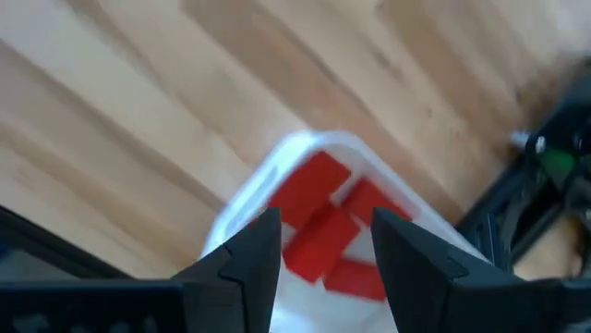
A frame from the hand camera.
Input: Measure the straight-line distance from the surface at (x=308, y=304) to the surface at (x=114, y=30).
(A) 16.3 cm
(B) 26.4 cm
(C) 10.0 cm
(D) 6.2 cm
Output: (B) 26.4 cm
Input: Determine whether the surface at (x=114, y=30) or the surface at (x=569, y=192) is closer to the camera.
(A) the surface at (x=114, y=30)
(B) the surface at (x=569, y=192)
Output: (A) the surface at (x=114, y=30)
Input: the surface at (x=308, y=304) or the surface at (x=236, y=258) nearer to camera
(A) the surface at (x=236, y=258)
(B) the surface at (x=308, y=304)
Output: (A) the surface at (x=236, y=258)
